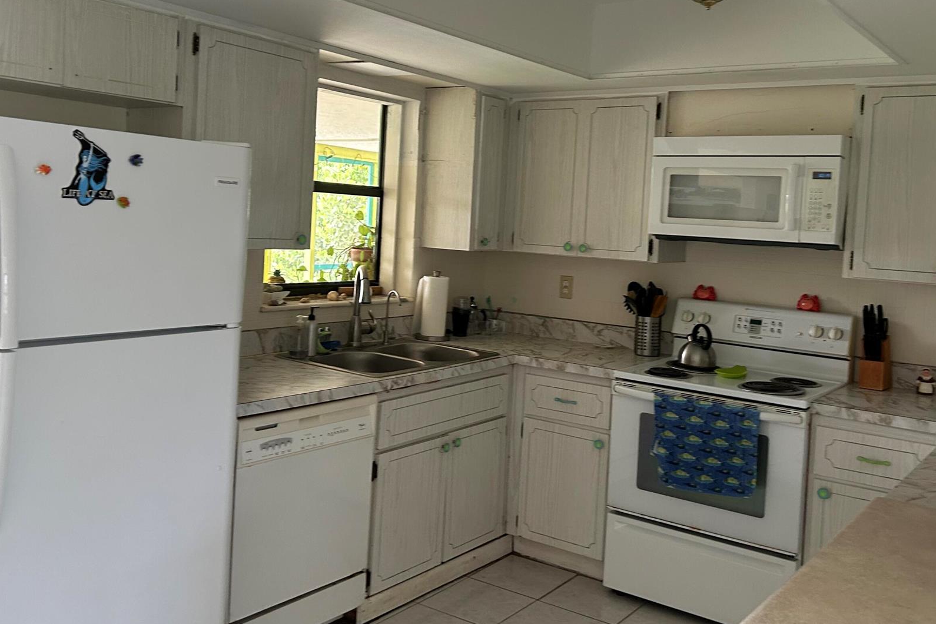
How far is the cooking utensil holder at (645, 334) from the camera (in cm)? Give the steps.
Opposite edges: (647, 316), (647, 357)
True span ~ 18.7 cm
Span in pixels = 357 - 316 = 41 px
Focal length ~ 910 px
Depth = focal length * true span / span in pixels = 910 * 18.7 / 41 = 415.0 cm
